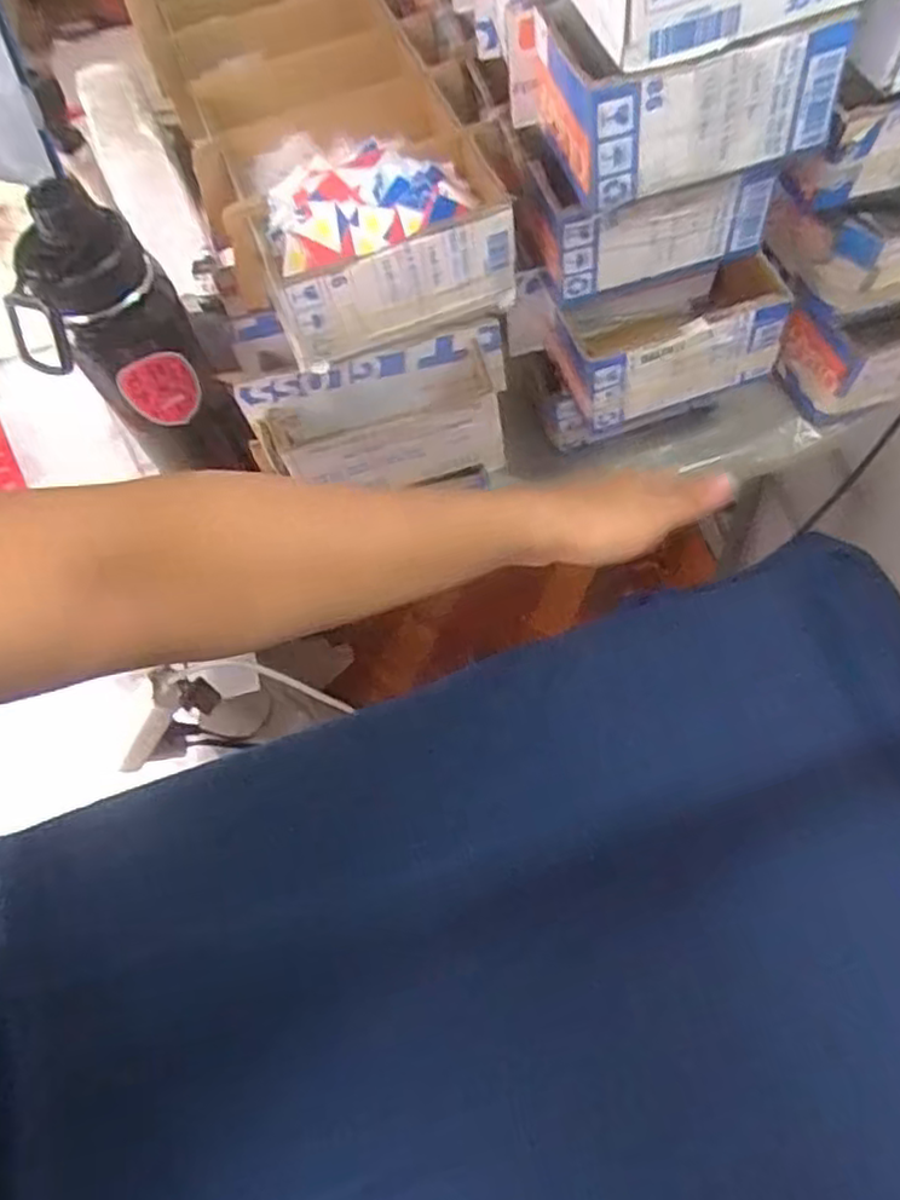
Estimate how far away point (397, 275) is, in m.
0.473
